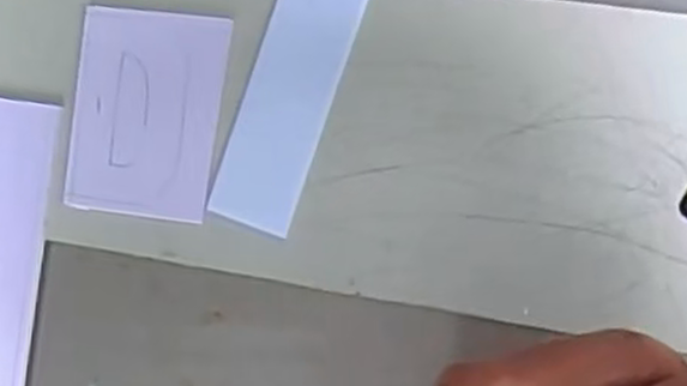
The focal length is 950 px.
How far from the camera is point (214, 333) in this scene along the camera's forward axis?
1.424ft

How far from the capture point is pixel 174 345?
0.438 metres

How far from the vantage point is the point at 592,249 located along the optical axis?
0.399 m

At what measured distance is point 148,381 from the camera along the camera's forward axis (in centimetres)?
44.2

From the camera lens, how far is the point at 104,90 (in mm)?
432

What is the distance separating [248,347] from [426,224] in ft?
0.321

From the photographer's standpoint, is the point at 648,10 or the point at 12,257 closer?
the point at 648,10

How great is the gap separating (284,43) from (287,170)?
0.185 ft

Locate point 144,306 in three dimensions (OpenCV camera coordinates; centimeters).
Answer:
(-9.1, 5.2, 43.9)

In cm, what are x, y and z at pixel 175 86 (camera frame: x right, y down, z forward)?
(-7.6, -4.8, 42.8)

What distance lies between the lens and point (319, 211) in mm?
420

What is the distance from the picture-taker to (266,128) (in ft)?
1.391

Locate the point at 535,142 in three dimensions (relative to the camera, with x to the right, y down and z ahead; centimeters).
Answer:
(8.1, -2.2, 40.2)

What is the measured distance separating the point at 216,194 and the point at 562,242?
0.503ft

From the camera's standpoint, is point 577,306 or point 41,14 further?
point 41,14

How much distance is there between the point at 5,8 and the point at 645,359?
366 millimetres

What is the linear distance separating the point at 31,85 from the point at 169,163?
2.96 inches

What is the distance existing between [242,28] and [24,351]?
0.598 feet

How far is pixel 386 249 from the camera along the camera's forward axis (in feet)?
1.363

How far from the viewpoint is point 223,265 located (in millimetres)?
430
